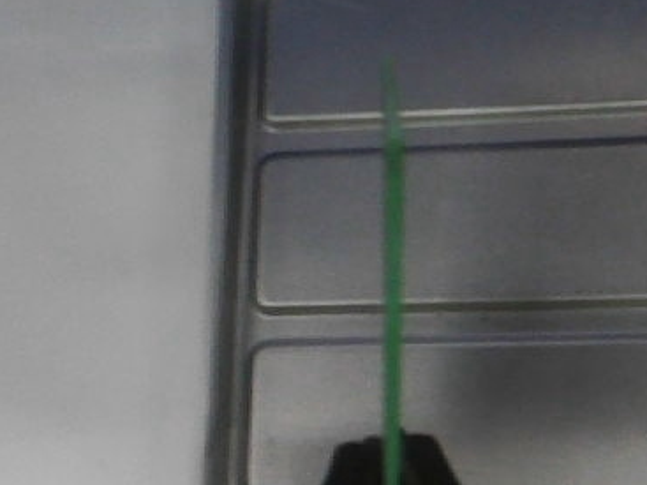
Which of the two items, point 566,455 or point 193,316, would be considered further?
point 193,316

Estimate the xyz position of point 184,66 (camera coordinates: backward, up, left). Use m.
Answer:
(-0.215, 0.043, 0.034)

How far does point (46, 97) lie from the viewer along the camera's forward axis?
21.9 centimetres

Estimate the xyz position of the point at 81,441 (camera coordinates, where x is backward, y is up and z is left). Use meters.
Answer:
(-0.197, -0.045, 0.054)

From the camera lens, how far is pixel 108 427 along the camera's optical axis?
7.73 inches

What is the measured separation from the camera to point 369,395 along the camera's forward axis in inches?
7.31

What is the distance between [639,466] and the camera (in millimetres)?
173

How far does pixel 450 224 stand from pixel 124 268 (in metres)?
0.08

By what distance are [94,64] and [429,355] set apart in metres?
0.11

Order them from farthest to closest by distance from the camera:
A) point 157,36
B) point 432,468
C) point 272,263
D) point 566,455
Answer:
point 157,36 → point 272,263 → point 566,455 → point 432,468

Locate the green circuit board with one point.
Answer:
(392, 254)

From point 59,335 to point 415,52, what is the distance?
0.346 feet

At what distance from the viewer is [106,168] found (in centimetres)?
21.2

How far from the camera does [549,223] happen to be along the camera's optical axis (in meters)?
0.19

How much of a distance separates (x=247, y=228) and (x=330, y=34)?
5.1 centimetres

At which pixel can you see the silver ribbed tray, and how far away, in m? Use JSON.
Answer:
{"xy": [607, 230], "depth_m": 0.185}

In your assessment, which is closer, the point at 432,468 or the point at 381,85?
the point at 432,468

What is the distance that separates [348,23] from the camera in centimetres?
20.8

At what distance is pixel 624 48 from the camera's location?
0.20 m
